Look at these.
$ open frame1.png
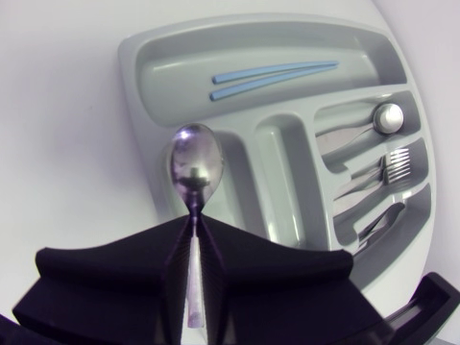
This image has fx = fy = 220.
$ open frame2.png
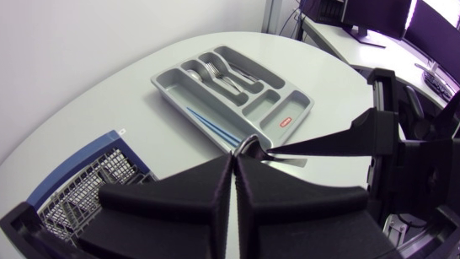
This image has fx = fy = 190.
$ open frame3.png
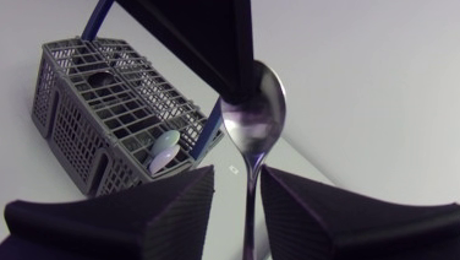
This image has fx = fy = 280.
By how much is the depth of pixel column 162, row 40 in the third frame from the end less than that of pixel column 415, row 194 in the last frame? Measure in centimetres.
48.2 centimetres.
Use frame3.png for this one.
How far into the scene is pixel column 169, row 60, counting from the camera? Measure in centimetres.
70.5 centimetres.
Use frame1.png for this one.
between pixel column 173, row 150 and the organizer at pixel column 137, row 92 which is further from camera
The organizer at pixel column 137, row 92.
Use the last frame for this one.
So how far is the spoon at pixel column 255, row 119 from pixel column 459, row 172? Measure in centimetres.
74.4 centimetres.
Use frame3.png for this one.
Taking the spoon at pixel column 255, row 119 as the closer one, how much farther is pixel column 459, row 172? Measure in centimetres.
43.1 centimetres.
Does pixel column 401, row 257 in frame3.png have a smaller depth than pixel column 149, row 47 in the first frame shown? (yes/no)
Yes.
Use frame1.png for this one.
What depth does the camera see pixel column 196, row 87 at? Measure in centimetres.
17.5 centimetres.
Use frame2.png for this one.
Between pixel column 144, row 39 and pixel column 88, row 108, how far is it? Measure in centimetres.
32.2 centimetres.
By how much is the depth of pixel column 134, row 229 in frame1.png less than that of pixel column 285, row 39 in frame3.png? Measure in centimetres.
52.1 centimetres.
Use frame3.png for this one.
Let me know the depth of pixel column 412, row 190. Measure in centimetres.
62.3 centimetres.
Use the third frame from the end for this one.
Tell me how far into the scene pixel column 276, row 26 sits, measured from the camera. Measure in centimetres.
16.2 centimetres.
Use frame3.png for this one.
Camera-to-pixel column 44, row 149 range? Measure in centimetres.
30.9 centimetres.
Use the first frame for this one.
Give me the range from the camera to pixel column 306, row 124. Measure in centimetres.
15.5 centimetres.
